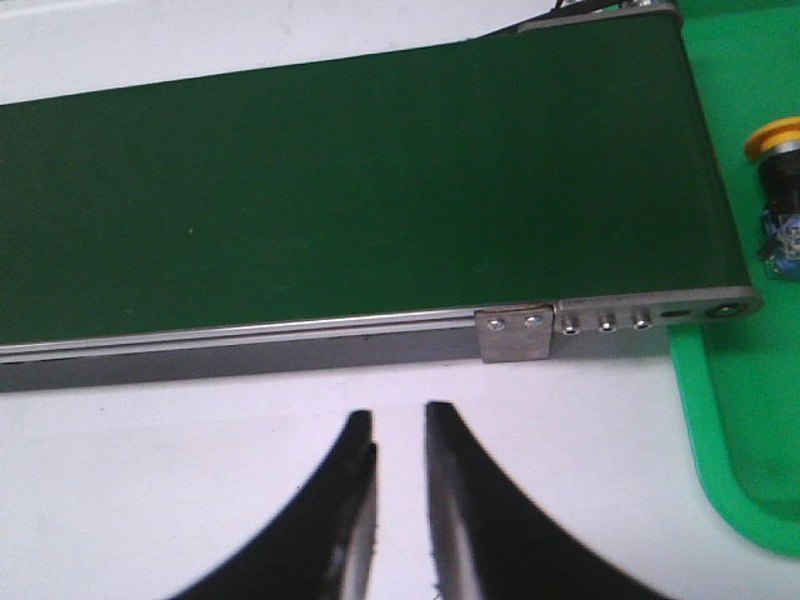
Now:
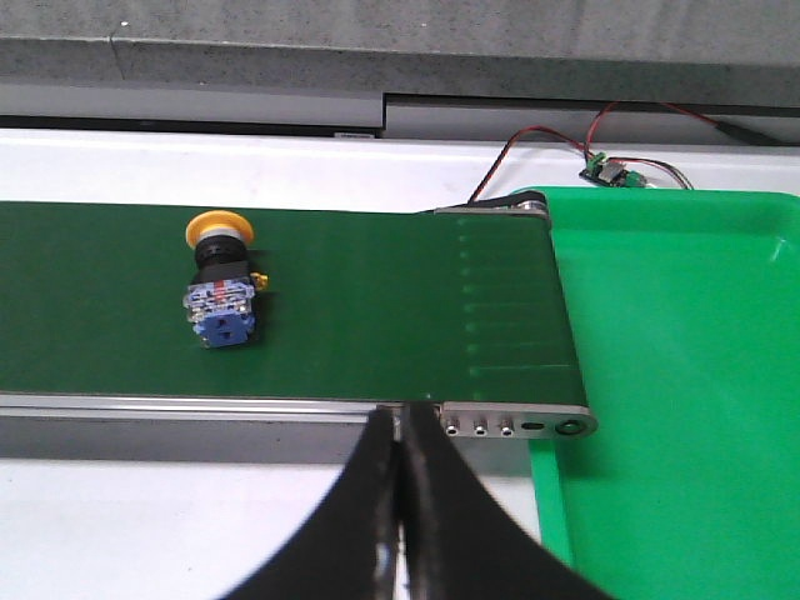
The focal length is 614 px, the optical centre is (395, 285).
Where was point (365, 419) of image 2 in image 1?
[464, 325]
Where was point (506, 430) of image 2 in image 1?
[642, 324]
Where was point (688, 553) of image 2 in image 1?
out of view
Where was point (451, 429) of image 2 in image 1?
[570, 330]
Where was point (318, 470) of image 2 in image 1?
[416, 369]
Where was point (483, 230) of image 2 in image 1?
[589, 47]
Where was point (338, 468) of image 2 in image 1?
[438, 364]
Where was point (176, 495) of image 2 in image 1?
[272, 410]
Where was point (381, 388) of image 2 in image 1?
[478, 290]
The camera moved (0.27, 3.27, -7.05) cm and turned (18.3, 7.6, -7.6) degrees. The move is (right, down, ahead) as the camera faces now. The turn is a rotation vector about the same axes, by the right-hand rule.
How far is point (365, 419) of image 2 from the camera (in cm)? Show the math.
Same point in image 1: (464, 325)
Lens distortion: small
With the camera's turn undone = (464, 325) rotated by (-18.3, -7.6, 7.6) degrees = (364, 536)
Parallax in y = 536 - 419 = 117 px
Pixels from centre = 536 - 285 = 251 px
Depth = (focal length · move down - pixels from centre · move ahead) / parallax = (614 · 3.27 - 251 · (-7.05)) / 117 = (2007.78 - (-1769.55)) / 117 = 3777.33 / 117 = 32.3 cm
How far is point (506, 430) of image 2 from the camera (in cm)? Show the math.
Same point in image 1: (642, 324)
Lens distortion: small
With the camera's turn undone = (642, 324) rotated by (-18.3, -7.6, 7.6) degrees = (546, 555)
Parallax in y = 555 - 430 = 125 px
Pixels from centre = 555 - 285 = 270 px
Depth = (focal length · move down - pixels from centre · move ahead) / parallax = (614 · 3.27 - 270 · (-7.05)) / 125 = (2007.78 - (-1903.5)) / 125 = 3911.28 / 125 = 31.3 cm
